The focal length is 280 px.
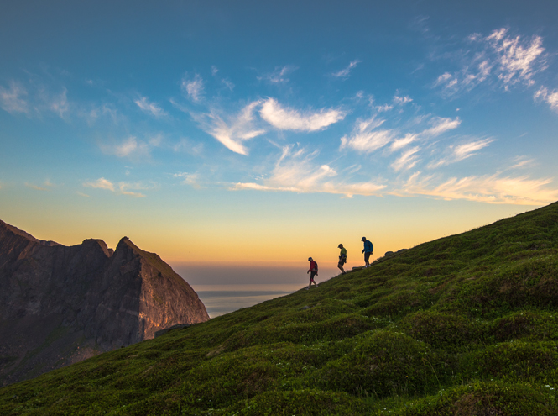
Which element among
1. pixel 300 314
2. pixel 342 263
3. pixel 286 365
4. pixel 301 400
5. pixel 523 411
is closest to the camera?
pixel 523 411

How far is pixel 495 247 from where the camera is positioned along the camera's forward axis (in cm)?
2936

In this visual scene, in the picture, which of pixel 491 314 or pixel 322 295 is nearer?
pixel 491 314

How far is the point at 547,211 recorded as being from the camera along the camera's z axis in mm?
36281

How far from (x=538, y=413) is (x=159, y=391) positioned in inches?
662

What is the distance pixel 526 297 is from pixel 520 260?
7718 mm

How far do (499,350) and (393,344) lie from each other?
4.00m

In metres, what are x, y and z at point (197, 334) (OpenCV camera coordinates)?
(-9.62, 14.98, 33.41)

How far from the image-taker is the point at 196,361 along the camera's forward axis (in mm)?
19359

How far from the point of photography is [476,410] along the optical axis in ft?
24.8

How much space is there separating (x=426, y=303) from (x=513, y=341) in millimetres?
8475

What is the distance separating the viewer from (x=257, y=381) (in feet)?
42.6

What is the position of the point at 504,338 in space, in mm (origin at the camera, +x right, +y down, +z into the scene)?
(9846, 5673, 12328)

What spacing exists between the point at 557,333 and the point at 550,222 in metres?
28.3

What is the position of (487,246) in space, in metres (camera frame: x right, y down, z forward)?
(22.89, 4.25, 31.09)

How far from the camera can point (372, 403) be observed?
1021 cm

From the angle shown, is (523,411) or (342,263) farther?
(342,263)

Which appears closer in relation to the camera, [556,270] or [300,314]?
[556,270]

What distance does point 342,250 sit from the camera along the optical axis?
3984cm

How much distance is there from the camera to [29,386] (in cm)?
2912

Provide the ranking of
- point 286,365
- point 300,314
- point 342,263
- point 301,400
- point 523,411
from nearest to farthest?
point 523,411 < point 301,400 < point 286,365 < point 300,314 < point 342,263

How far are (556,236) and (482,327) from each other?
70.6 ft

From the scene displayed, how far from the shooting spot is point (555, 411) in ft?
23.0
